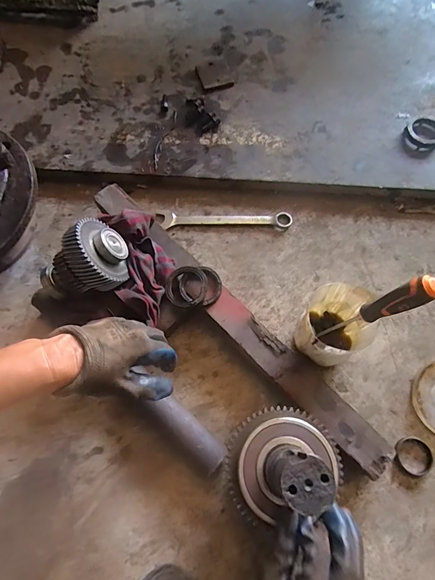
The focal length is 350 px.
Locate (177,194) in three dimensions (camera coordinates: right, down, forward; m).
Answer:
(-0.077, -0.185, 0.681)

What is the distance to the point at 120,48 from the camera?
32.12 inches

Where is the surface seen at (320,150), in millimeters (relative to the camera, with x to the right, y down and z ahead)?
(197, -267, 678)

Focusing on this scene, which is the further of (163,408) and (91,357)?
(163,408)

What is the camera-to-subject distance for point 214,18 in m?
0.82

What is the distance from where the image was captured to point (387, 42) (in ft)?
2.58

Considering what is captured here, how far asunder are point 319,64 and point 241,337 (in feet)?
2.07

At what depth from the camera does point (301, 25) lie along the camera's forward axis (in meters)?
0.81

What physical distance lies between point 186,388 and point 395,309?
324 millimetres

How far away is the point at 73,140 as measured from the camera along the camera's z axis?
713mm

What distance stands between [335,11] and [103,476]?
107.1 cm

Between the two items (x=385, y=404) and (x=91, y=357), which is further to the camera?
(x=385, y=404)

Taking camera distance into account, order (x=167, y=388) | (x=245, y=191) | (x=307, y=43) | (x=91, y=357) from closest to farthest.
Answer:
1. (x=91, y=357)
2. (x=167, y=388)
3. (x=245, y=191)
4. (x=307, y=43)

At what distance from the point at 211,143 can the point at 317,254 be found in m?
0.30

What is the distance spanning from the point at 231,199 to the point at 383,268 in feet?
1.00

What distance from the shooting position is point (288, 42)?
0.79m

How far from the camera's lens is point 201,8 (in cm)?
83.6

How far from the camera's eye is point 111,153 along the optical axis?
0.70 metres

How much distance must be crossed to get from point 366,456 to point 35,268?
2.057 ft

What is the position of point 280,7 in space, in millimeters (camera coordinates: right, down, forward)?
(147, -663, 831)

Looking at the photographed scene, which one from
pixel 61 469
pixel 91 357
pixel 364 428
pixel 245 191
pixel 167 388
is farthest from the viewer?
pixel 245 191

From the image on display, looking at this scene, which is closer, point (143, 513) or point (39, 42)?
point (143, 513)

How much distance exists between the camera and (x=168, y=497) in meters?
0.49
